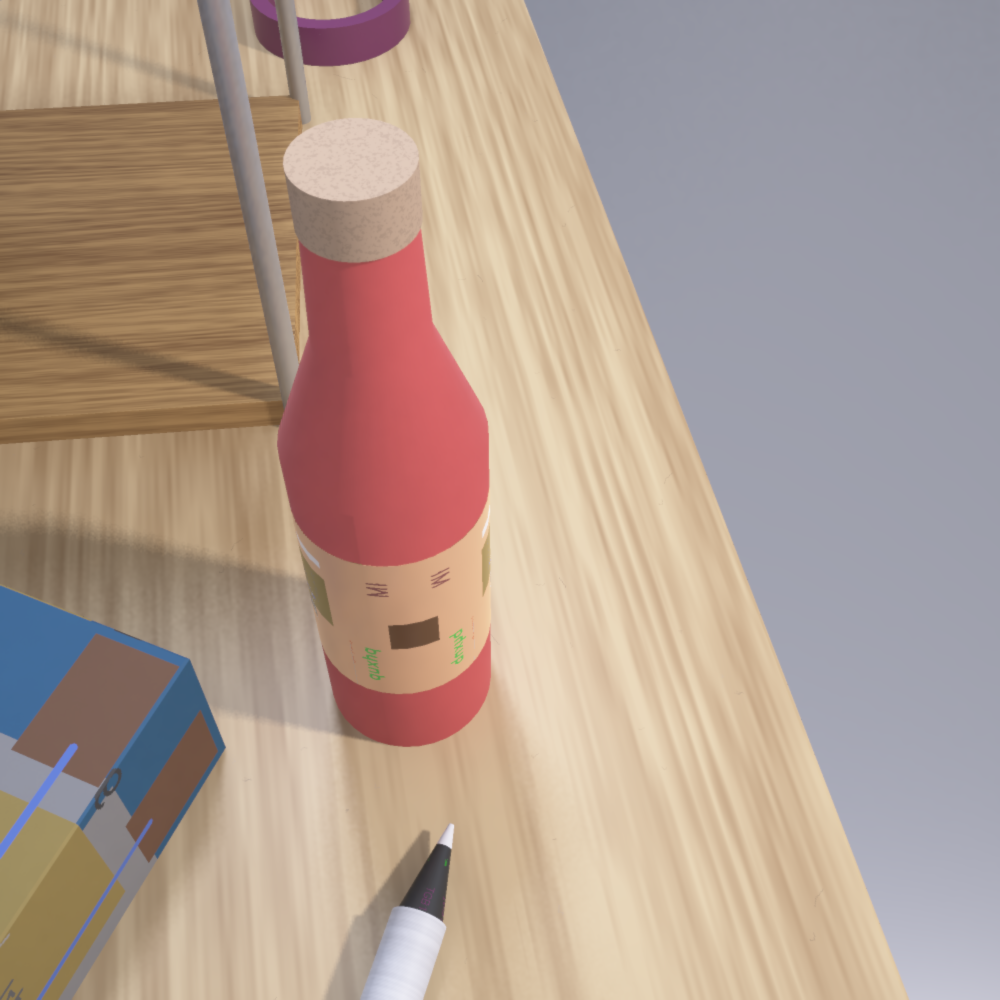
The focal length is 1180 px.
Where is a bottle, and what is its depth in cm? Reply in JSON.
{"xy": [384, 448], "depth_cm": 30.5}
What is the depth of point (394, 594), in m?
0.347
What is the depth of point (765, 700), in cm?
43.8
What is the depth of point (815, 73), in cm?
218.1
